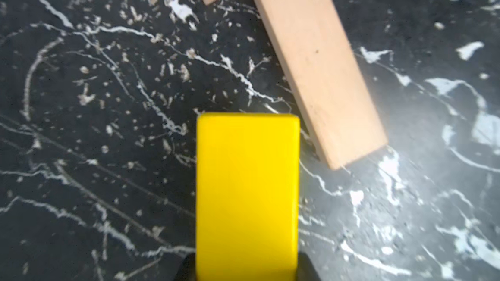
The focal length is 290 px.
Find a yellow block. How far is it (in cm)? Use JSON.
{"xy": [247, 185], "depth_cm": 7.7}
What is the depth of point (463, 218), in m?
0.128
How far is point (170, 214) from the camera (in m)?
0.122
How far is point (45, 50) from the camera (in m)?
0.118
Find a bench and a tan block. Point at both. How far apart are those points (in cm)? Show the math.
Bench: at (23, 122), depth: about 11.9 cm
Tan block: at (319, 60), depth: about 11.0 cm
Offset in the image plane: about 12.1 cm
Depth offset = 11.9 - 11.0 = 0.9 cm
Straight-line distance = sqrt(offset in the image plane^2 + depth offset^2) = sqrt(12.1^2 + 0.9^2) = 12.1 cm
